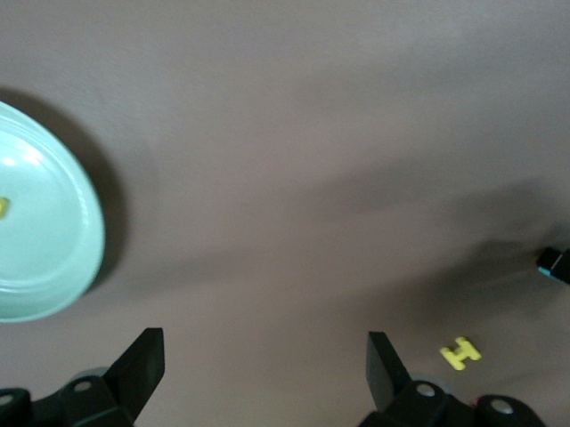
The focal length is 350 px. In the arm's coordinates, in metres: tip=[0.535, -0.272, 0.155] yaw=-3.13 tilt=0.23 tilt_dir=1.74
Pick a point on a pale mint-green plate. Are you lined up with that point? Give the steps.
Pale mint-green plate: at (52, 230)
Spot straight below the gripper: (269, 230)
Error right in the picture ~ -0.192 m
Error up in the picture ~ 0.009 m
Picture right, in the arm's axes = (cos(yaw), sin(yaw)) = (cos(-3.13), sin(-3.13)) = (-1.000, -0.012)
Picture up, in the arm's axes = (-sin(yaw), cos(yaw)) = (0.012, -1.000)
Move = error right * picture right + error up * picture up = -0.192 * (-1.000, -0.012) + 0.009 * (0.012, -1.000) = (0.192, -0.007) m
Target = tip + move = (0.535, -0.272) + (0.192, -0.007) = (0.727, -0.279) m
Distance to move = sqrt(0.192**2 + (-0.007)**2) = 0.192 m
Lined up (within 0.02 m)? 0.192 >= 0.02, so no
